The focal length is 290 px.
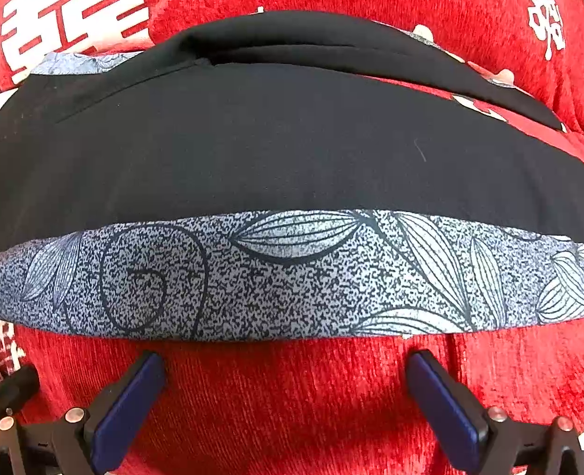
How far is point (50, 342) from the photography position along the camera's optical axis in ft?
0.331

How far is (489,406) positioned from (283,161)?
0.153 m

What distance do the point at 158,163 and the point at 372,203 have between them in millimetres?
112

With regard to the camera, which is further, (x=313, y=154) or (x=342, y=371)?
(x=313, y=154)

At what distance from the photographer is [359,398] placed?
0.314 ft

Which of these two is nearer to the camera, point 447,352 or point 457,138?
point 447,352

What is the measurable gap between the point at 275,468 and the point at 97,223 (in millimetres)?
144

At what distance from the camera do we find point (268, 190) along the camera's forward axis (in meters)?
0.131

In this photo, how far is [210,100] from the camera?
16.8cm

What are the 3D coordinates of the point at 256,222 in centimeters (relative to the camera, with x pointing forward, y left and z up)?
(11.5, 1.4, 0.6)

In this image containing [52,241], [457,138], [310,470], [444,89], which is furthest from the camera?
[444,89]

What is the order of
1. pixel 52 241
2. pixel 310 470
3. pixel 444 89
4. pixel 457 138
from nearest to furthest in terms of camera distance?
1. pixel 310 470
2. pixel 52 241
3. pixel 457 138
4. pixel 444 89

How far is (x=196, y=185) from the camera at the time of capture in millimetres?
133

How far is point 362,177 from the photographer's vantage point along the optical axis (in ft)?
0.448

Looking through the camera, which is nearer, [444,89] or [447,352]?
[447,352]

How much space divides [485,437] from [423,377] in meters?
0.037

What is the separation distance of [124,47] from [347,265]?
0.537m

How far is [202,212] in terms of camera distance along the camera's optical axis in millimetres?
126

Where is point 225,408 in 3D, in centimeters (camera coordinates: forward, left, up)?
(9.4, 2.6, -6.5)

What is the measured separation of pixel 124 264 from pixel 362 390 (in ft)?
0.365

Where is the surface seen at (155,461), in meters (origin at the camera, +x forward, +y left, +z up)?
(0.090, 0.062, -0.100)

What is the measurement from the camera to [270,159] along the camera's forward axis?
0.141 m

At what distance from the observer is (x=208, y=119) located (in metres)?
0.158
